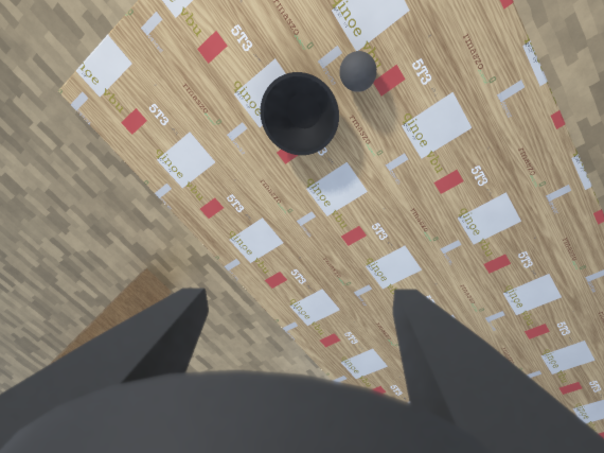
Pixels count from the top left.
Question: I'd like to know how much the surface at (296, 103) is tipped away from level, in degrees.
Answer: 1

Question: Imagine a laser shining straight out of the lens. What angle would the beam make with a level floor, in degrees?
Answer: 61

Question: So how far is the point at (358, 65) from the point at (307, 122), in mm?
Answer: 101

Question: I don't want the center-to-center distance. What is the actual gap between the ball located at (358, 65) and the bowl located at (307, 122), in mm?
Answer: 16

